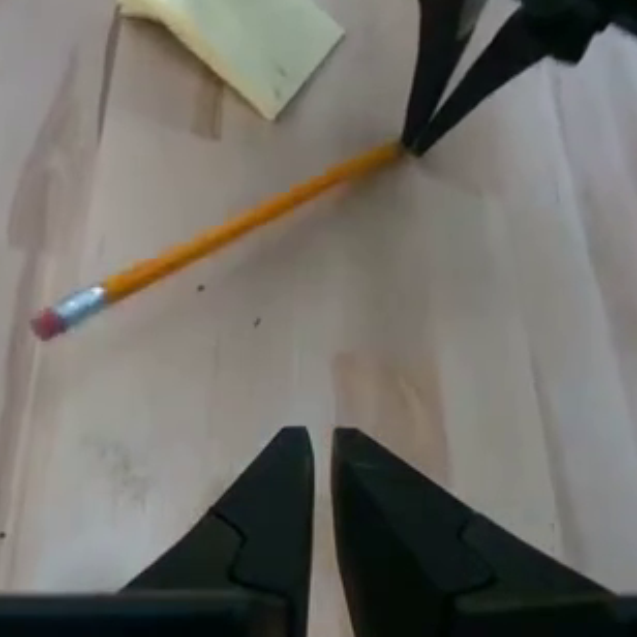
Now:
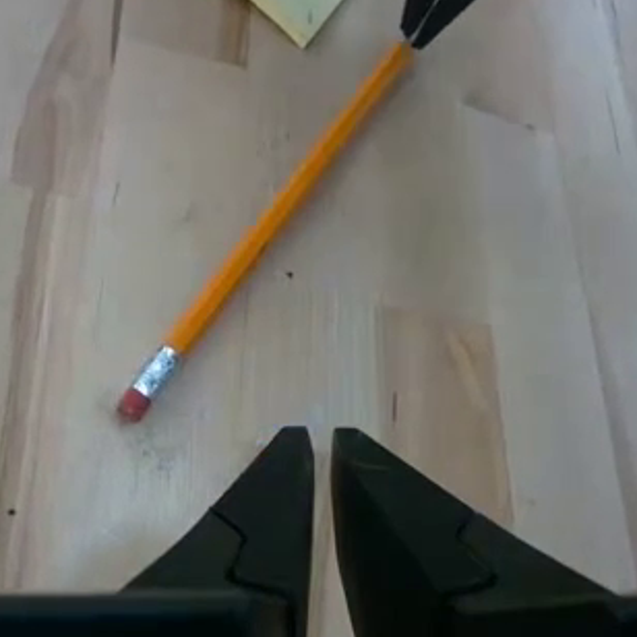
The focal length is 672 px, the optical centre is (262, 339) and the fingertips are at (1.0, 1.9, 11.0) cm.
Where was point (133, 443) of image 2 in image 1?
[112, 475]
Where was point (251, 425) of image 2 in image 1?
[217, 462]
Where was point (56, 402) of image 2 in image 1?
[44, 437]
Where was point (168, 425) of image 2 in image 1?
[145, 459]
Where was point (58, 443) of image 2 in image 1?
[45, 473]
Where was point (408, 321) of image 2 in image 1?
[361, 367]
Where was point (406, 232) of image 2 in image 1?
[364, 286]
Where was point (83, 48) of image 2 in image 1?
[73, 125]
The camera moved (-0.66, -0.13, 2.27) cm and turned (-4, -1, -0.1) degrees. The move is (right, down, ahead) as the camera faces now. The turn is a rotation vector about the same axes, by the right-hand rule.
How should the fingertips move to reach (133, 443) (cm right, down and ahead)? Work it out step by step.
Same point in image 1: (112, 475)
Lens distortion: small
Corrected for the turn = (112, 475) rotated by (4, 1, 0.1) degrees = (126, 426)
Shift in y = 426 − 443 = -17 px
Pixels from centre = 426 − 339 = 87 px
Depth = (focal length × move down − pixels from centre × move ahead) / shift = (672 × (-0.13) − 87 × 2.27) / (-17) = (-87.36 − 197.49) / (-17) = -284.85 / (-17) = 16.8 cm
Right of the camera = (x − centre x) × depth / focal length = (133 − 262) × 16.8 / 672 = -3.2 cm
Down from the camera = (y − centre y) × depth / focal length = (443 − 339) × 16.8 / 672 = 2.6 cm
Offset = (right, down, depth) − fingertips = (-3.2, 2.6, 16.8) − (1.0, 1.9, 11.0) = (-4.2, 0.7, 5.8) cm
Between the fingers? no
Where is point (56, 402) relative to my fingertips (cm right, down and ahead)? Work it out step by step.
Same point in image 1: (44, 437)
Lens distortion: small
Corrected for the turn = (44, 437) rotated by (4, 1, 0.1) degrees = (58, 389)
Shift in y = 389 − 402 = -13 px
Pixels from centre = 389 − 339 = 50 px
Depth = (focal length × move down − pixels from centre × move ahead) / shift = (672 × (-0.13) − 50 × 2.27) / (-13) = (-87.36 − 113.5) / (-13) = -200.86 / (-13) = 15.5 cm
Right of the camera = (x − centre x) × depth / focal length = (56 − 262) × 15.5 / 672 = -4.8 cm
Down from the camera = (y − centre y) × depth / focal length = (402 − 339) × 15.5 / 672 = 1.5 cm
Offset = (right, down, depth) − fingertips = (-4.8, 1.5, 15.5) − (1.0, 1.9, 11.0) = (-5.8, -0.4, 4.5) cm
Between the fingers? no
